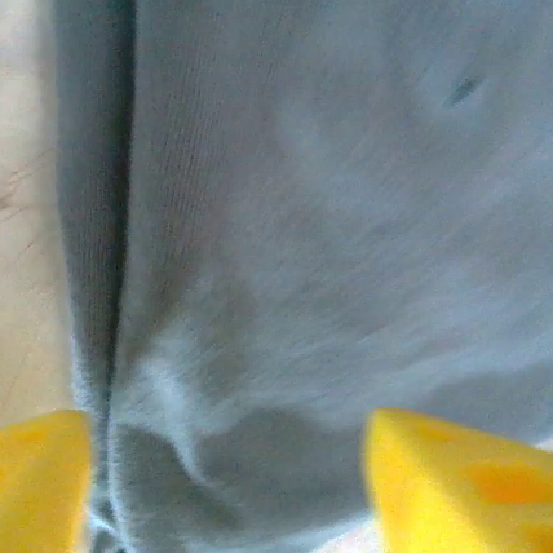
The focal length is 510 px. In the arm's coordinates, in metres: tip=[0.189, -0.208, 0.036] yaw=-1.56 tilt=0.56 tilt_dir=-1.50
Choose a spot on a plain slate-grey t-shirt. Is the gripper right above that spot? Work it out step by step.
Plain slate-grey t-shirt: at (353, 151)
Going straight down, the gripper lands at: (177, 376)
Gap right in the picture ≈ 0.045 m
Gap up in the picture ≈ 0.043 m
Picture right, in the arm's axes = (cos(yaw), sin(yaw)) = (cos(-1.56), sin(-1.56)) = (0.011, -1.000)
Picture up, in the arm's axes = (-sin(yaw), cos(yaw)) = (1.000, 0.011)
Move = gap right × picture right + gap up × picture up = 0.045 × (0.011, -1.000) + 0.043 × (1.000, 0.011) = (0.043, -0.045) m
Target = tip + move = (0.189, -0.208) + (0.043, -0.045) = (0.232, -0.253) m
Distance to move = √(0.043² + (-0.045)²) = 0.062 m
Lined up (within 0.02 m)? 0.062 ≥ 0.02, so no
